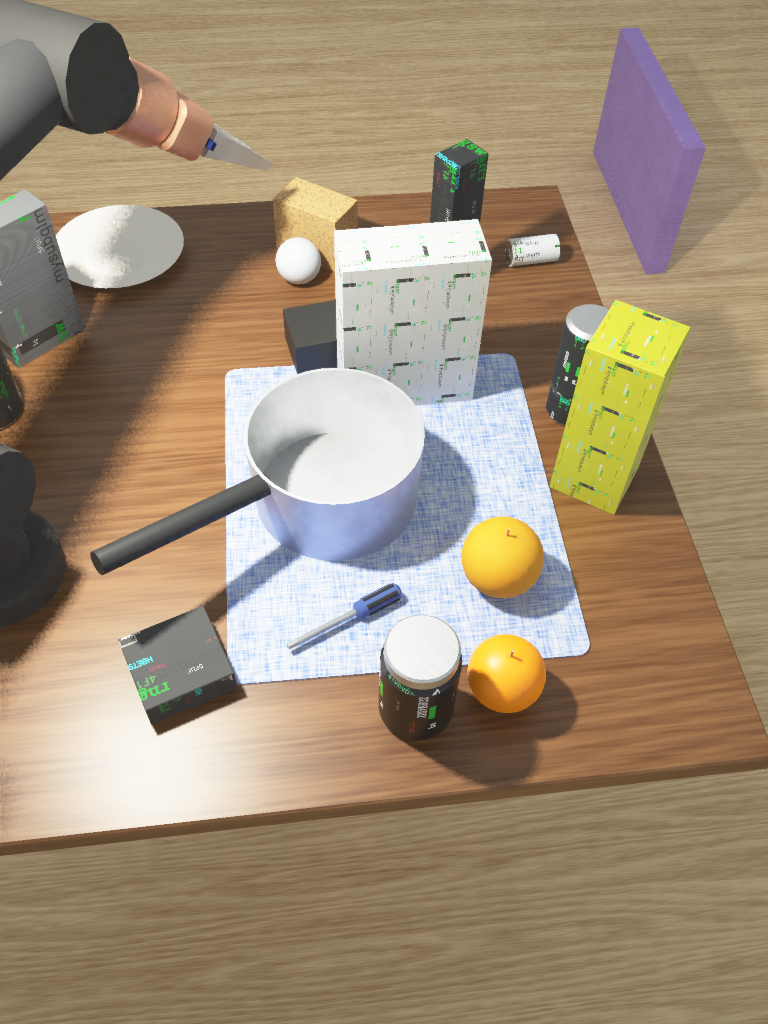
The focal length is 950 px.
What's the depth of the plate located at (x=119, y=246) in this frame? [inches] 47.0
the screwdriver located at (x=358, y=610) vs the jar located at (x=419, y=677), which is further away screwdriver
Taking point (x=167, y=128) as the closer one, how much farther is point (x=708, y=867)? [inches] 19.0
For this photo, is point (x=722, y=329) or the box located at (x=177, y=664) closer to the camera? box located at (x=177, y=664)
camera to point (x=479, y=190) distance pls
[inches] 41.7
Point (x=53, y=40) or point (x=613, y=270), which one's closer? point (x=53, y=40)
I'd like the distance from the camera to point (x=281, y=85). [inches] 103.9
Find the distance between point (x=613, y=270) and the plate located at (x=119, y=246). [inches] 52.9
